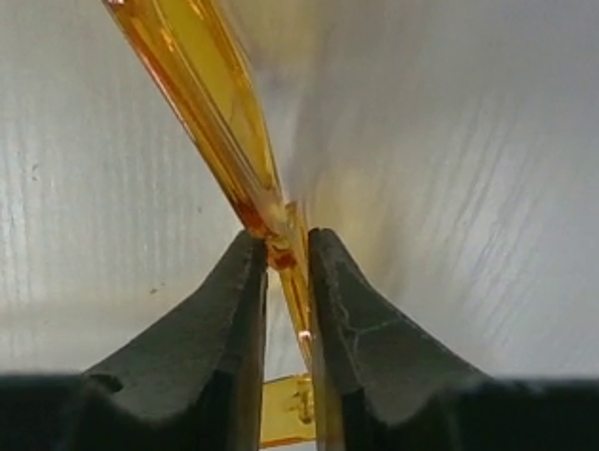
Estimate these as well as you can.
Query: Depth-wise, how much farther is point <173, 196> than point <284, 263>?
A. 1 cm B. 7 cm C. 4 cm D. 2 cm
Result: C
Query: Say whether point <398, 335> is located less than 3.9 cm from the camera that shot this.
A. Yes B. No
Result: B
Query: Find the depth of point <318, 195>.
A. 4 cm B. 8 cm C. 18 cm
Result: C
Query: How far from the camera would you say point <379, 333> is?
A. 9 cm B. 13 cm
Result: A
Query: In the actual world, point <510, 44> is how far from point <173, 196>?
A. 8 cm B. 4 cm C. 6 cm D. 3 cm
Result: A
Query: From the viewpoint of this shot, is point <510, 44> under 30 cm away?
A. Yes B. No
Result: A
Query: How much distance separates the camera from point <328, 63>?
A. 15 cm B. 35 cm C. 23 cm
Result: A
